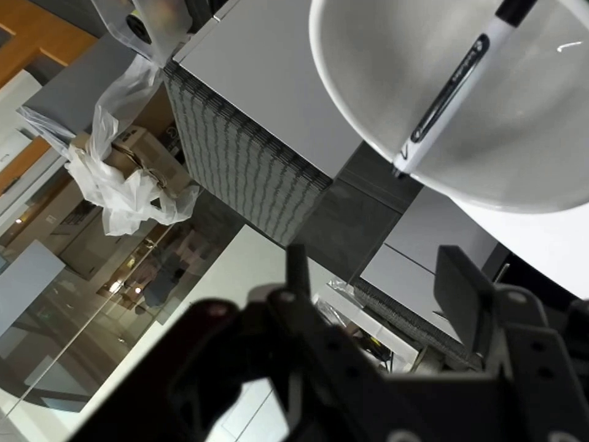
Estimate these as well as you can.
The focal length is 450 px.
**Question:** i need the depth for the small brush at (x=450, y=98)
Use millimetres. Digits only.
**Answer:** 180

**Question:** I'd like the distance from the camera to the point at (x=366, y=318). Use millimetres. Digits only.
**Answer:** 1657

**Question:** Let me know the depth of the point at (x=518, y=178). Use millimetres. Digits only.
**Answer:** 194

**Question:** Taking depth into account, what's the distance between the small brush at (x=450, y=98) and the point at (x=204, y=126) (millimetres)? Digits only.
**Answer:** 1065

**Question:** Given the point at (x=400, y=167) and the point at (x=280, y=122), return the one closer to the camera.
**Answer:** point at (x=400, y=167)

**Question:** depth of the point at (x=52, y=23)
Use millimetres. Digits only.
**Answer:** 3183

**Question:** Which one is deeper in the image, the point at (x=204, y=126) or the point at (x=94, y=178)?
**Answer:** point at (x=94, y=178)

